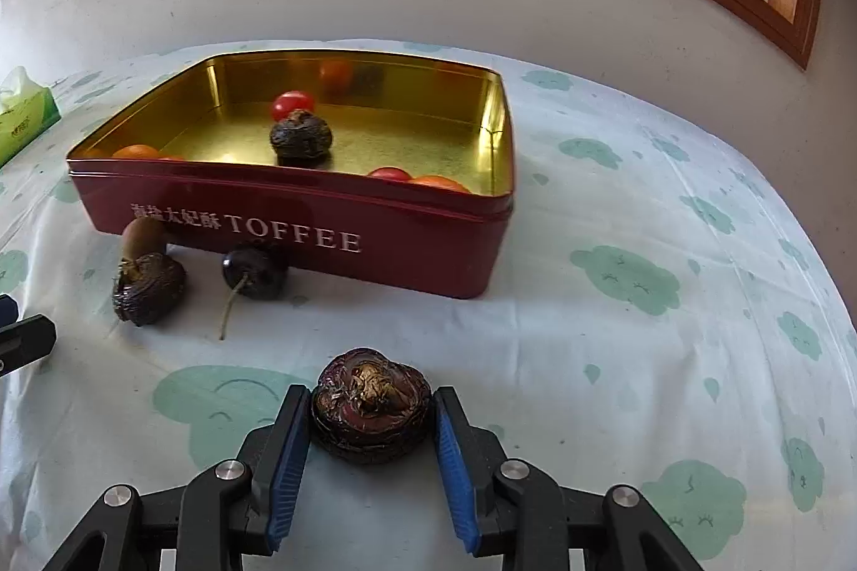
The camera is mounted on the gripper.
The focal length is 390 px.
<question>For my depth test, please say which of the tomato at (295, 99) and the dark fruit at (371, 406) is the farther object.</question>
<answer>The tomato</answer>
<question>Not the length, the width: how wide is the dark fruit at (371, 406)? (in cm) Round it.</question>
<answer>4 cm</answer>
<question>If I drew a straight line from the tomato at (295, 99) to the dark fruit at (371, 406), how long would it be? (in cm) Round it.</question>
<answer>22 cm</answer>
